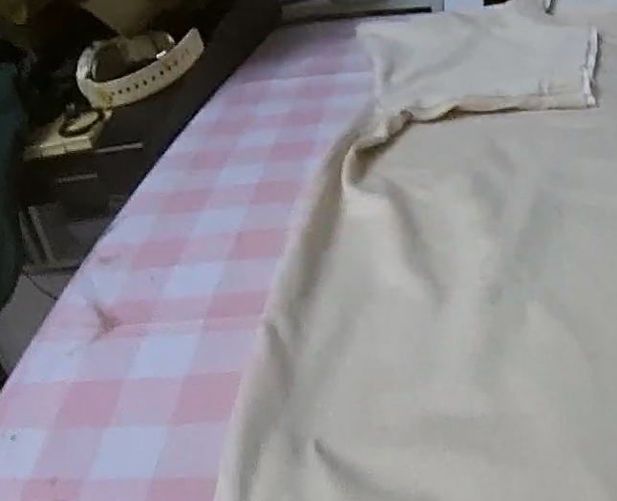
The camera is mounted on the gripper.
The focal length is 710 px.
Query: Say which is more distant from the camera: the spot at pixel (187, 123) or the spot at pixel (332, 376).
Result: The spot at pixel (187, 123).
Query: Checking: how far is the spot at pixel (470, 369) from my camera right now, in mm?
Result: 234 millimetres.
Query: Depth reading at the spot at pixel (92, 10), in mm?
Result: 483 millimetres.
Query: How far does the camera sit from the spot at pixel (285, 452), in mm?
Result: 217 millimetres.
